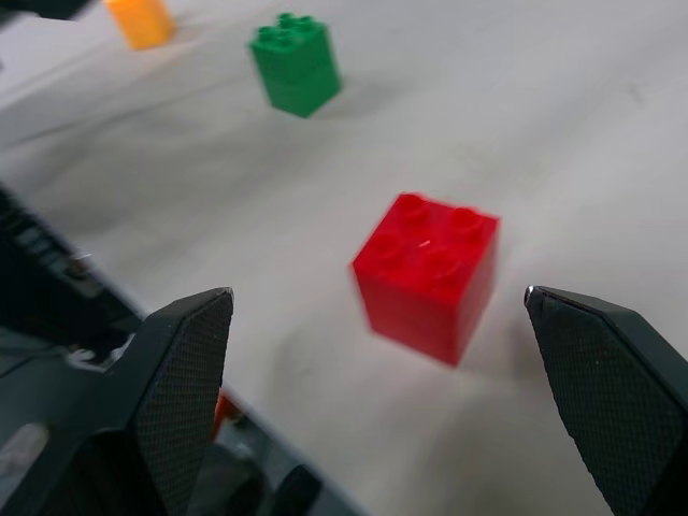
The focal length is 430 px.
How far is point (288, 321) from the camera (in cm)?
14.9
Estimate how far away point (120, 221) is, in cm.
21.2
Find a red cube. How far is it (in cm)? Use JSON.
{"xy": [424, 268], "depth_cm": 11.1}
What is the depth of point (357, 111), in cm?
22.2
